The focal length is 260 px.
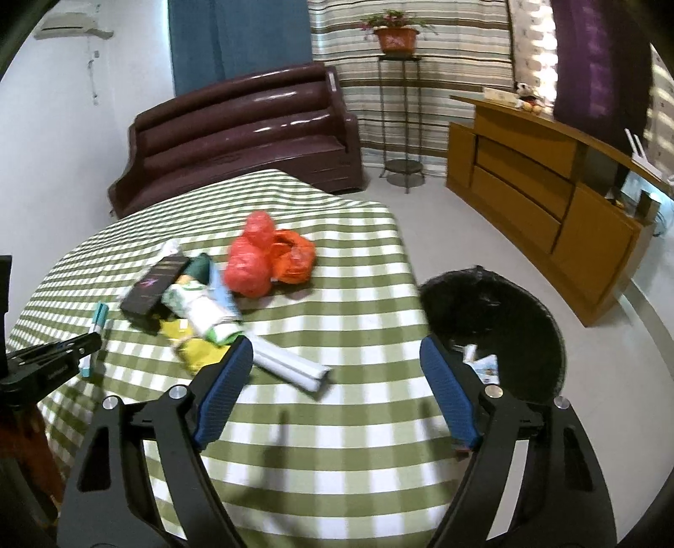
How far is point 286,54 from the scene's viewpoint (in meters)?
1.570

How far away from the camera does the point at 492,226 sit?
130.0cm

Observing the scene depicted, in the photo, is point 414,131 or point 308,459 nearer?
point 308,459

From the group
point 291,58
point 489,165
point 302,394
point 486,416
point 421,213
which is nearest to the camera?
point 486,416

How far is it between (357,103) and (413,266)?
1539mm

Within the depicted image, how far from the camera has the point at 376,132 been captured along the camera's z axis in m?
1.871

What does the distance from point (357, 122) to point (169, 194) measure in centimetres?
130.0

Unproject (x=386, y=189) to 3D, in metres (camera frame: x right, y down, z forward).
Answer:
(0.347, -0.586, 1.749)

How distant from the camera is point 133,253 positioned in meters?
0.324

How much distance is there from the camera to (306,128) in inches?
69.41

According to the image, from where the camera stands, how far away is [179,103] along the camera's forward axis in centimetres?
151.1

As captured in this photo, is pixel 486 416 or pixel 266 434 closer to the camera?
pixel 486 416

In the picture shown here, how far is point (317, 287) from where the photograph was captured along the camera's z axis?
8.70 inches

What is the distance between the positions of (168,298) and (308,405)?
151 mm

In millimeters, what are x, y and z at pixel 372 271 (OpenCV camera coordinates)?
(31, -1, 233)

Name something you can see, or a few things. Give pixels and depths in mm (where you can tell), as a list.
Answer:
- black-lined trash bin [497, 325]: 324 mm
- white rolled packet [291, 363]: 152 mm
- metal plant stand [400, 118]: 1658 mm
- dark brown sofa [244, 127]: 1740 mm
- wooden cabinet [548, 198]: 812 mm
- tube [98, 318]

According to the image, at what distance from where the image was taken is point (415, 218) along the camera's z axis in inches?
56.43

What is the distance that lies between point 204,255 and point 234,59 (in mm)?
2260
